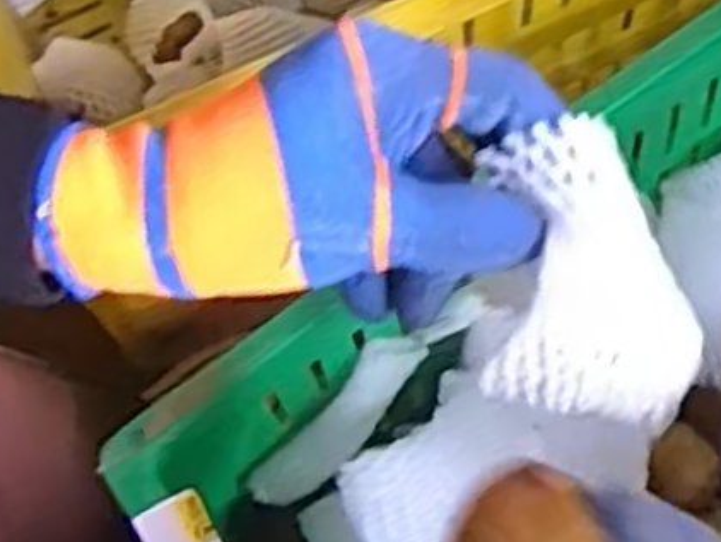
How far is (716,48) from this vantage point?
498mm

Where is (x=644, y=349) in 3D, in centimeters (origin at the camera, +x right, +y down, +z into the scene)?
(7.5, 2.1, 31.3)

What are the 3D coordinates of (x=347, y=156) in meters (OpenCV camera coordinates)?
(-0.003, -0.030, 0.306)

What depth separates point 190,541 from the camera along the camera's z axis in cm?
43.3

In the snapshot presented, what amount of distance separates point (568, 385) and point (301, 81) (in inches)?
4.15

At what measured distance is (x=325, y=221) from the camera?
30.5 cm

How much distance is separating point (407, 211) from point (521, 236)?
34 millimetres

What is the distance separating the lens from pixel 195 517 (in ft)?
1.436

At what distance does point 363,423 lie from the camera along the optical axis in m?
0.516

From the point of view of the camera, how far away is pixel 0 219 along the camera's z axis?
30.8cm

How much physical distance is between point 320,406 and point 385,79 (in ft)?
0.766

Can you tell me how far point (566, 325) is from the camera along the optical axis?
31.2 centimetres

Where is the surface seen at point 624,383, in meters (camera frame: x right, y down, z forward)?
(0.069, 0.029, 0.314)

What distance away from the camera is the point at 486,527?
0.829 ft

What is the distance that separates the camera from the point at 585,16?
593mm

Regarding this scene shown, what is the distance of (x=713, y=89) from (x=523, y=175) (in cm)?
24.9

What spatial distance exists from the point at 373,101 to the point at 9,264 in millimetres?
105
